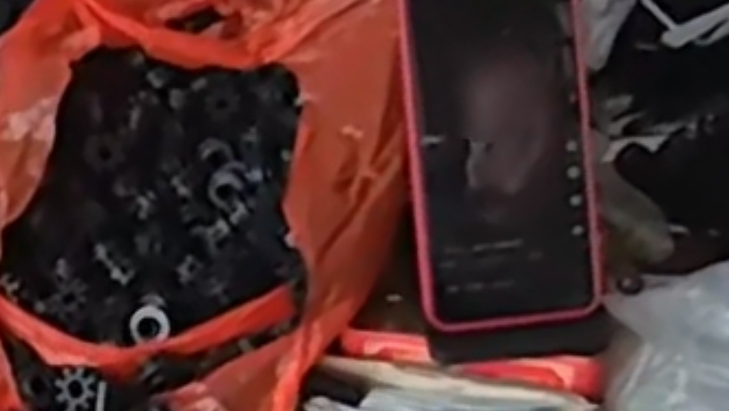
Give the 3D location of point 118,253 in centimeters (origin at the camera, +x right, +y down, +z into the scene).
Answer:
(-11.2, 2.2, 61.9)

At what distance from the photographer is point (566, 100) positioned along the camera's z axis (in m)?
0.60

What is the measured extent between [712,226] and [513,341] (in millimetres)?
191

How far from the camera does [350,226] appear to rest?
611 millimetres

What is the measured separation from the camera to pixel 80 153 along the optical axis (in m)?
0.65

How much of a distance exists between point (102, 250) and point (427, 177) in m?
0.15

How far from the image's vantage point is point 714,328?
63.8 centimetres

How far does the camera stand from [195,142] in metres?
0.67

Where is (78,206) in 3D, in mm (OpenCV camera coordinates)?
(-130, 0, 622)

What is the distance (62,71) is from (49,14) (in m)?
0.05

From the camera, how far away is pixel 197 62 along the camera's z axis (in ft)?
2.23

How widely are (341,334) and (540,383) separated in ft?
0.29

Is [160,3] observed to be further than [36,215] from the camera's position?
Yes

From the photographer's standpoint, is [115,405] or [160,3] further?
[160,3]

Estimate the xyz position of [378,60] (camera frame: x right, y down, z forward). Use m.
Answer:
(0.007, -0.069, 0.658)

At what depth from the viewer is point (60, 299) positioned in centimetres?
60.4

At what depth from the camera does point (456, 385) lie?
61.0 cm

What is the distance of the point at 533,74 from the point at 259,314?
0.16 metres

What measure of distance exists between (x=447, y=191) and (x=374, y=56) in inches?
3.99

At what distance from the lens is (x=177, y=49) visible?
2.208 feet
